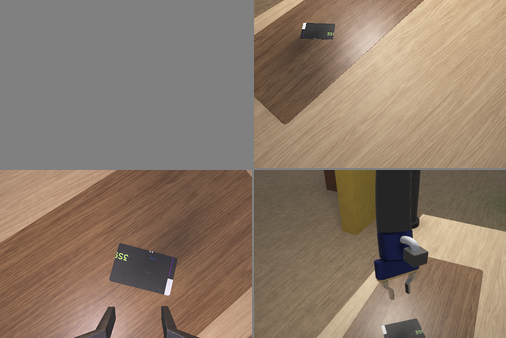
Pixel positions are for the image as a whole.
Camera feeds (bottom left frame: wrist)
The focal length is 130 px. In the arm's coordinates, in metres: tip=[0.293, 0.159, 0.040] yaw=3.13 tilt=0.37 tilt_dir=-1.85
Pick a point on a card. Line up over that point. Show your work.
Card: pixel (143, 269)
Spot straight below the gripper: (135, 294)
Offset right in the picture: about 0.011 m
Offset up in the picture: about 0.033 m
Picture right, in the arm's axes = (cos(yaw), sin(yaw)) = (cos(3.13), sin(3.13)) = (-1.000, 0.012)
Picture up, in the arm's axes = (-sin(yaw), cos(yaw)) = (-0.012, -1.000)
Move = offset right * picture right + offset up * picture up = 0.011 * (-1.000, 0.012) + 0.033 * (-0.012, -1.000) = (-0.011, -0.033) m
Goal = tip + move = (0.293, 0.159) + (-0.011, -0.033) = (0.282, 0.126) m
Distance to move = sqrt((-0.011)^2 + (-0.033)^2) = 0.035 m
Lined up to begin with (within 0.02 m)? 0.035 >= 0.02, so no
